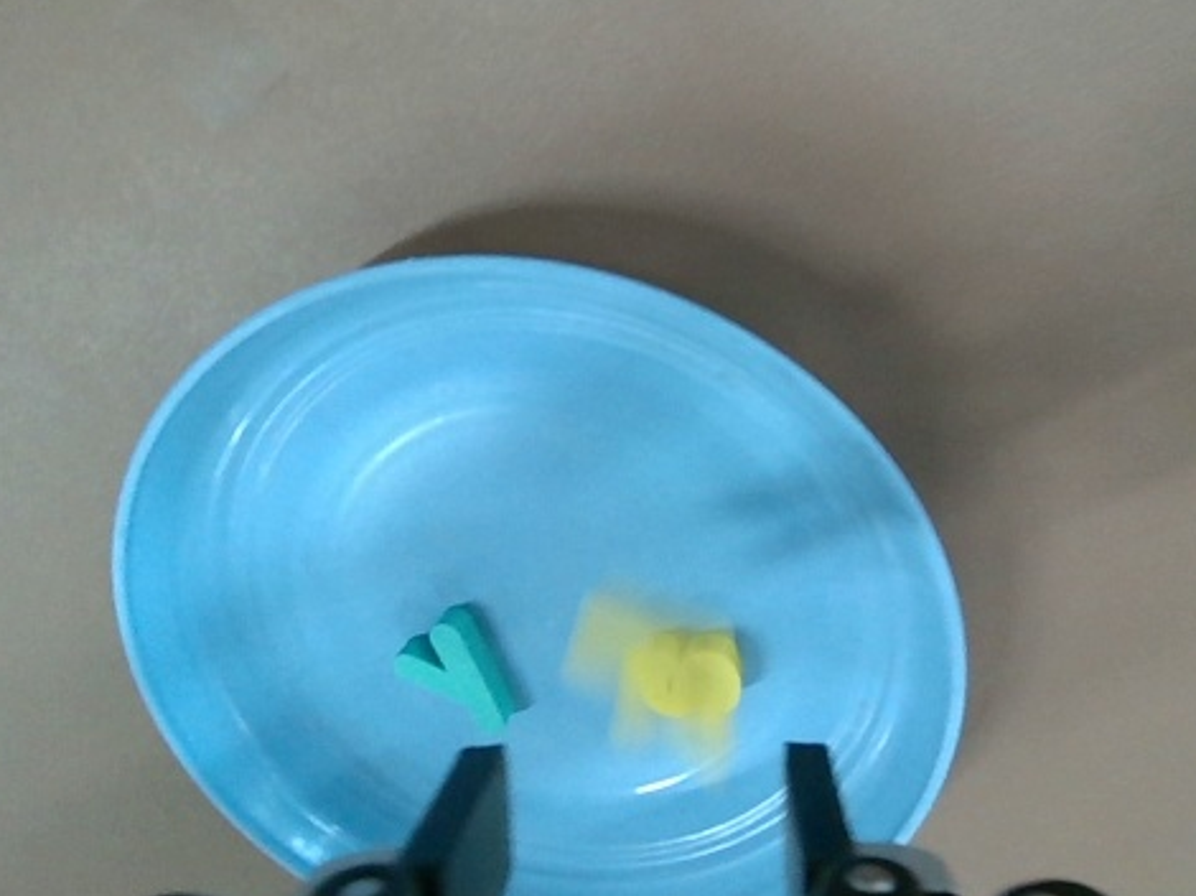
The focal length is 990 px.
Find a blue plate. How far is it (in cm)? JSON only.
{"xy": [268, 467], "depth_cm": 22.7}
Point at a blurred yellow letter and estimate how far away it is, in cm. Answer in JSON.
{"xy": [667, 675], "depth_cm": 23.8}
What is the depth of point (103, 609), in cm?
26.2
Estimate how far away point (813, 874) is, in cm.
12.1
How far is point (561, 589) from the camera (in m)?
0.237
